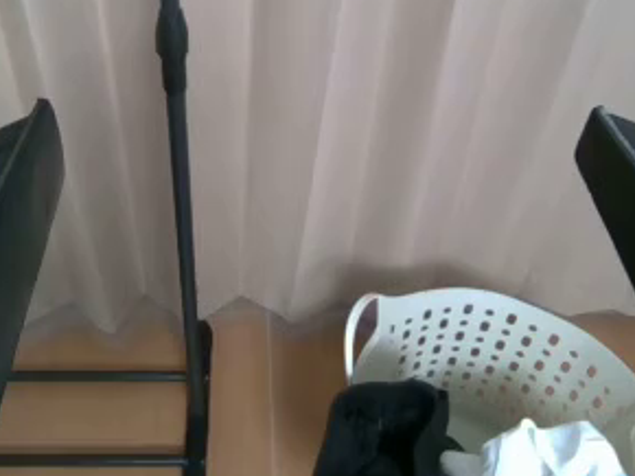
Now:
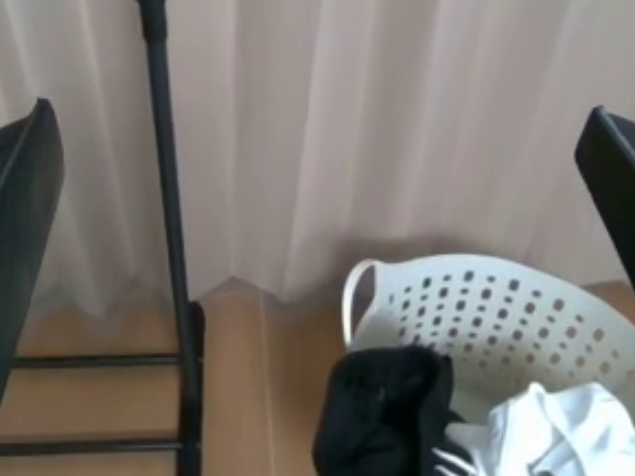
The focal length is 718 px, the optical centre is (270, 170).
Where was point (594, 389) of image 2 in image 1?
[583, 427]
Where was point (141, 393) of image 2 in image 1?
[148, 409]
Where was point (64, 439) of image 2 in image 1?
[74, 452]
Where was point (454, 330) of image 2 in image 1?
[453, 359]
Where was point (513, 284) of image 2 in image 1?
[511, 318]
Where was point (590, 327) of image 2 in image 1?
[583, 364]
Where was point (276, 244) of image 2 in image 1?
[283, 269]
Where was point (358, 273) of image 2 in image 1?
[361, 306]
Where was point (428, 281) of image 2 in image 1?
[428, 313]
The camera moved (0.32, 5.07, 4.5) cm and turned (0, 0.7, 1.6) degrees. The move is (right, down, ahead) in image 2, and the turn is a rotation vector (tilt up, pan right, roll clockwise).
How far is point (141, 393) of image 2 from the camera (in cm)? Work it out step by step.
Same point in image 1: (148, 409)
Lens distortion: small
With the camera's turn undone = (148, 409) rotated by (0, -0.7, -1.6) degrees = (146, 413)
Shift in y = 413 - 393 = 20 px
Pixels from centre = 413 - 170 = 243 px
Depth = (focal length * move down - pixels from centre * move ahead) / shift = (718 * 5.07 - 243 * 4.5) / 20 = (3640.26 - 1093.5) / 20 = 2546.76 / 20 = 127.3 cm
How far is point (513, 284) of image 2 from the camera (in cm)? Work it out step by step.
Same point in image 1: (511, 318)
Lens distortion: small
With the camera's turn undone = (511, 318) rotated by (0, -0.7, -1.6) degrees = (505, 311)
Shift in y = 311 - 284 = 27 px
Pixels from centre = 311 - 170 = 141 px
Depth = (focal length * move down - pixels from centre * move ahead) / shift = (718 * 5.07 - 141 * 4.5) / 27 = (3640.26 - 634.5) / 27 = 3005.76 / 27 = 111.3 cm
